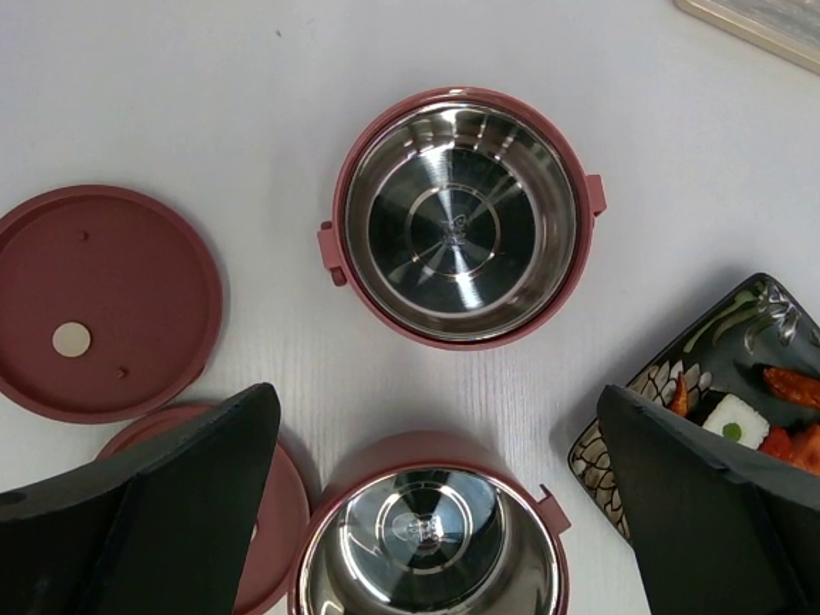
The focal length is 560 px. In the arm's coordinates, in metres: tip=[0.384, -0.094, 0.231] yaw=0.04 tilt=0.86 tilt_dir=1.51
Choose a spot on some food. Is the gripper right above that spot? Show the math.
Food: pixel (790, 387)
Where the gripper would land: (407, 354)
Gap right in the picture: about 0.256 m
Gap up in the picture: about -0.019 m
Picture right, in the arm's axes = (cos(yaw), sin(yaw)) = (cos(0.04), sin(0.04)) = (0.999, 0.040)
Picture up, in the arm's axes = (-sin(yaw), cos(yaw)) = (-0.040, 0.999)
Move = gap right * picture right + gap up * picture up = 0.256 * (0.999, 0.040) + (-0.019) * (-0.040, 0.999) = (0.257, -0.009) m
New position = tip + move = (0.384, -0.094) + (0.257, -0.009) = (0.641, -0.103) m
Distance to move = sqrt(0.257^2 + (-0.009)^2) = 0.257 m
Lined up (within 0.02 m)? 0.257 >= 0.02, so no
